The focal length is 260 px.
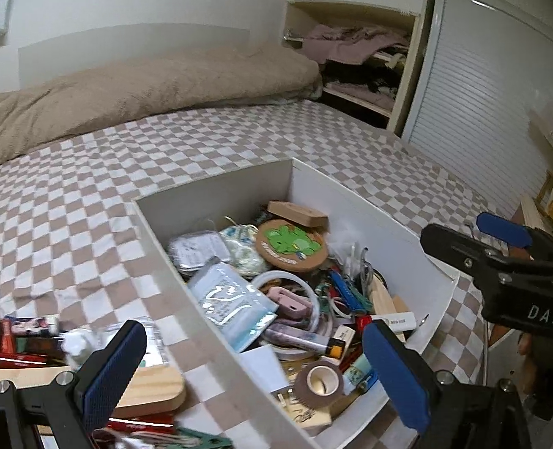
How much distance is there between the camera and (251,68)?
971 mm

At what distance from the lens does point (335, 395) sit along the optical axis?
0.18 m

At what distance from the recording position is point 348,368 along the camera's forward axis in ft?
0.73

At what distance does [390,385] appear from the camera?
0.08 m

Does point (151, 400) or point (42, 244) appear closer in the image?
point (151, 400)

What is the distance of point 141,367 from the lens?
192 millimetres

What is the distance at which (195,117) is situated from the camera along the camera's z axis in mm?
835

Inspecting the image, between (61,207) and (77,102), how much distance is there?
52.8cm

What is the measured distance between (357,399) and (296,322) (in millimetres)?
110

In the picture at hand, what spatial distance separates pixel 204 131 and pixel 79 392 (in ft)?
2.60

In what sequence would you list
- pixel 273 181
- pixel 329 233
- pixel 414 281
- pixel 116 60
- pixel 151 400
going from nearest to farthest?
1. pixel 151 400
2. pixel 414 281
3. pixel 329 233
4. pixel 273 181
5. pixel 116 60

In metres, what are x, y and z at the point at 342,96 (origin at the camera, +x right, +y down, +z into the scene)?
(0.344, -0.653, 1.175)

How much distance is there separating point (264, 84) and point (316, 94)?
340mm

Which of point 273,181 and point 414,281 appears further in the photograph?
point 273,181

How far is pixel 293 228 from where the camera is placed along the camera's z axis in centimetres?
35.8

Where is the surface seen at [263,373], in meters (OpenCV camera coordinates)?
(-0.009, 0.125, 0.193)

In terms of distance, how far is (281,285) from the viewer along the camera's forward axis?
306 millimetres
